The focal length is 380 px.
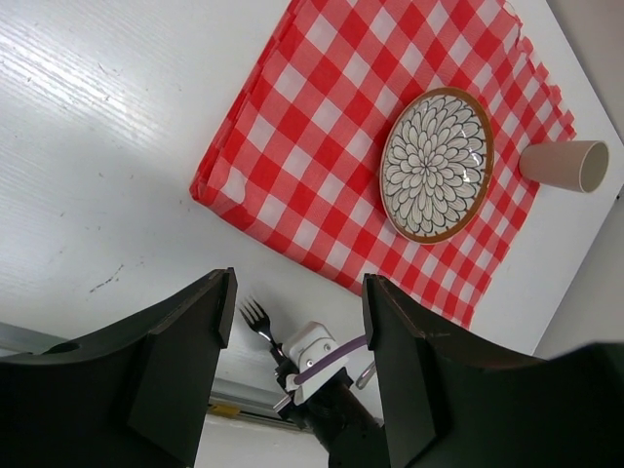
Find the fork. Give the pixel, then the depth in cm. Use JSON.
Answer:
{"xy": [255, 319], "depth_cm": 46.9}

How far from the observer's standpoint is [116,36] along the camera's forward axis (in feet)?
1.08

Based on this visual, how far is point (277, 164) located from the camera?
1.397 ft

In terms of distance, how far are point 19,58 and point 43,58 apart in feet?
0.05

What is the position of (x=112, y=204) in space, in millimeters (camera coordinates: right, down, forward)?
(-190, -32, 362)

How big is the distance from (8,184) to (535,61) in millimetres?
697

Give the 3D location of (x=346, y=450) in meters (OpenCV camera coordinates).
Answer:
(0.027, 0.164, 0.293)

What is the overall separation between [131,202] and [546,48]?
0.65 metres

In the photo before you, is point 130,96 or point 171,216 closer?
point 130,96

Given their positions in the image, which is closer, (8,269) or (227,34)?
(8,269)

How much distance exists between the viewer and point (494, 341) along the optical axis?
739 mm

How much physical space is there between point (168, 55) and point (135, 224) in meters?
0.16

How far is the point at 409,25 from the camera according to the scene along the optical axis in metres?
0.46

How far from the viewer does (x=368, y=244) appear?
51.3 centimetres

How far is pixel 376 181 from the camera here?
498mm

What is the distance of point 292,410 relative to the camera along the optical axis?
1.206 feet

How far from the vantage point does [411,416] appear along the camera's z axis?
8.3cm

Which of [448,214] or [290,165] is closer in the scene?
[290,165]
